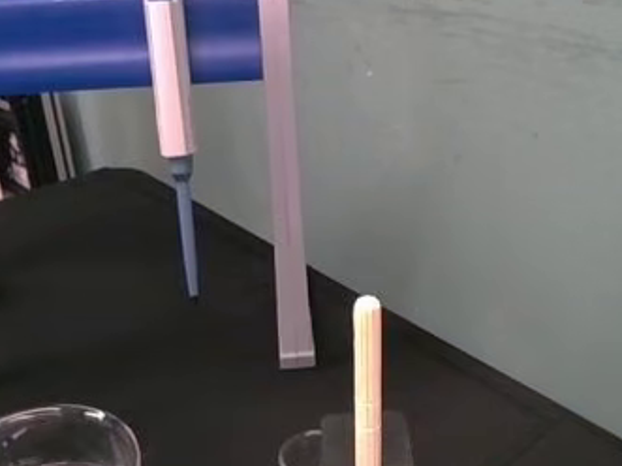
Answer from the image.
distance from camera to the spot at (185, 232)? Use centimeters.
51.3 centimeters
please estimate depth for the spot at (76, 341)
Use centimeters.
59.7 centimeters
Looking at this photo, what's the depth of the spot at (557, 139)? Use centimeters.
75.3 centimeters
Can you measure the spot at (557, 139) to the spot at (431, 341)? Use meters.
0.299 meters
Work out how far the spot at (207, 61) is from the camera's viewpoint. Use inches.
19.6 inches
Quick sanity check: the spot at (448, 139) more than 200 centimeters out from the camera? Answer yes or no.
No
